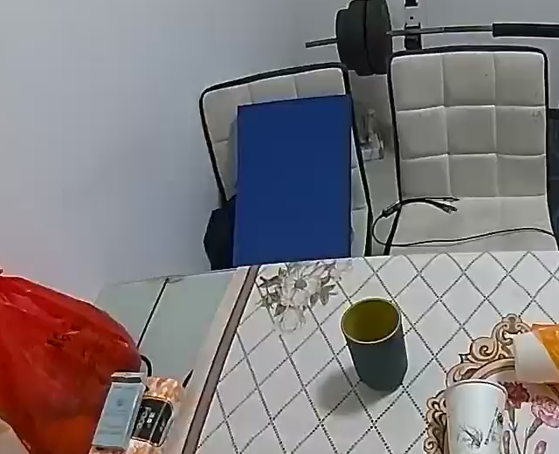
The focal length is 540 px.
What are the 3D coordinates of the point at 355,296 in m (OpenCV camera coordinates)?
(0.116, 0.105, 0.801)

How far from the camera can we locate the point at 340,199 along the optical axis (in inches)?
51.85

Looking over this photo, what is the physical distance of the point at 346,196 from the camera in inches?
51.75

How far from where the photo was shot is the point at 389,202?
1.579 meters

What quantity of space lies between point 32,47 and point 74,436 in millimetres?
662

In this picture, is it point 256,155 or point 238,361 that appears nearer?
point 238,361

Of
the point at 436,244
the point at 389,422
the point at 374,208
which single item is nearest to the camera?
the point at 389,422

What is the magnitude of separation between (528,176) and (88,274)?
110.6 centimetres

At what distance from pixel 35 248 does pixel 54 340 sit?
0.841 feet

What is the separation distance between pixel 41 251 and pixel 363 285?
0.568m

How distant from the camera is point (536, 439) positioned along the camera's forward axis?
0.530m

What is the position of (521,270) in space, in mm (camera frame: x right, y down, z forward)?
(360, 56, 751)

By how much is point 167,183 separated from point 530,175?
0.935m

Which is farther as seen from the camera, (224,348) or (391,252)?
(391,252)

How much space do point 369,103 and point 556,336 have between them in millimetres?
1847

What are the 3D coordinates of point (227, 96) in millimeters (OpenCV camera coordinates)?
(-153, -358, 1441)

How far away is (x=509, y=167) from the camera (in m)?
1.350

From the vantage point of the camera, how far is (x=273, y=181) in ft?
4.482

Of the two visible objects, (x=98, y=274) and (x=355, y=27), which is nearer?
(x=98, y=274)

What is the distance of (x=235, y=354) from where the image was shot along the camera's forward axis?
0.782 metres

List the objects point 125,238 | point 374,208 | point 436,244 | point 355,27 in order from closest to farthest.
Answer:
1. point 125,238
2. point 436,244
3. point 374,208
4. point 355,27

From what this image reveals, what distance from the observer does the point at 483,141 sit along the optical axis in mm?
1345

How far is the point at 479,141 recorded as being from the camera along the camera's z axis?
134.7 cm
